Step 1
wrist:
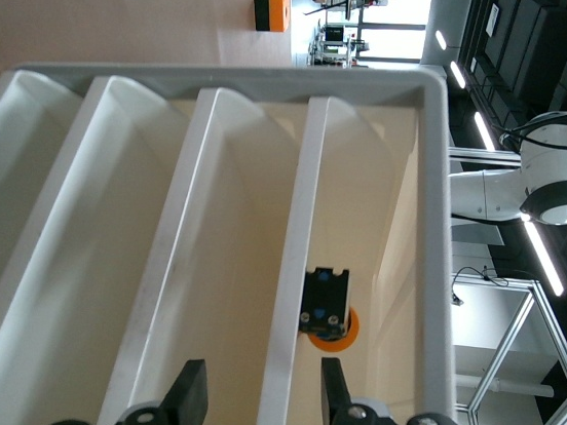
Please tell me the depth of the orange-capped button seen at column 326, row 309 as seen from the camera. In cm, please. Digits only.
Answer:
21.1
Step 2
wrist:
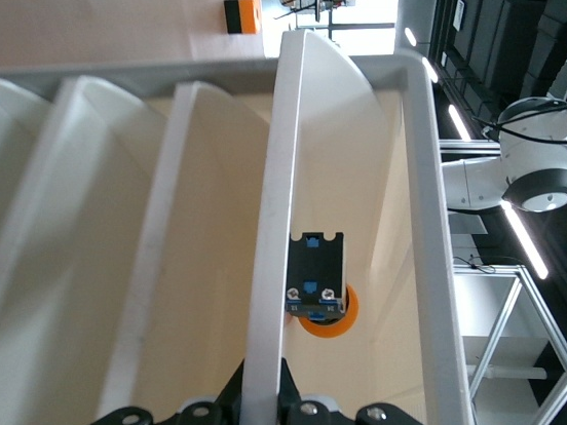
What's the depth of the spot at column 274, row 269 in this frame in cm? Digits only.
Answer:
14.0
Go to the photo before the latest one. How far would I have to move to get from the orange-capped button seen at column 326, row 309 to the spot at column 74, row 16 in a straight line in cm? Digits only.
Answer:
31.4
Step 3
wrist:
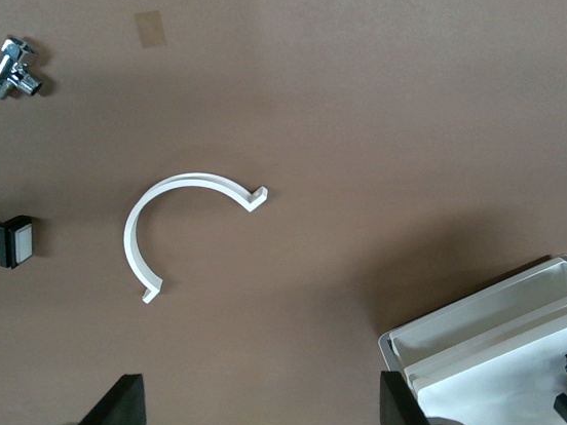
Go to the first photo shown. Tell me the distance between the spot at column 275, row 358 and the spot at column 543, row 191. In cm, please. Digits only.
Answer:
53.9
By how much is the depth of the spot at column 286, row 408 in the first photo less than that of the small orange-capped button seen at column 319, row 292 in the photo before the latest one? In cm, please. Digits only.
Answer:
3.3
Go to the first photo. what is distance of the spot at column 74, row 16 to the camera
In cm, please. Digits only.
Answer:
33.5
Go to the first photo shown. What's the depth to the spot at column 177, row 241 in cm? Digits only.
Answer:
20.0
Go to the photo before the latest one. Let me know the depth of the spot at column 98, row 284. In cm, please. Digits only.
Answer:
24.9
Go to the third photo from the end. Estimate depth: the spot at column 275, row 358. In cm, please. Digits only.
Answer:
16.8
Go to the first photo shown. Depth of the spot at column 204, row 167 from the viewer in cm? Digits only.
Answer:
22.9
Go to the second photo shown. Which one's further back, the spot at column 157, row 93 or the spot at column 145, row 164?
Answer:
spot at column 145, row 164
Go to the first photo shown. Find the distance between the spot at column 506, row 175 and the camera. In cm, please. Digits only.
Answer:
60.4
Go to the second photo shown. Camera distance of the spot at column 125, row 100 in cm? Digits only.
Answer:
25.2
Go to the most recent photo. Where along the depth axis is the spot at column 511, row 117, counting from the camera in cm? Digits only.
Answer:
43.9
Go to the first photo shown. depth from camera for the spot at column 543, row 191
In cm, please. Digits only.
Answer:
55.0
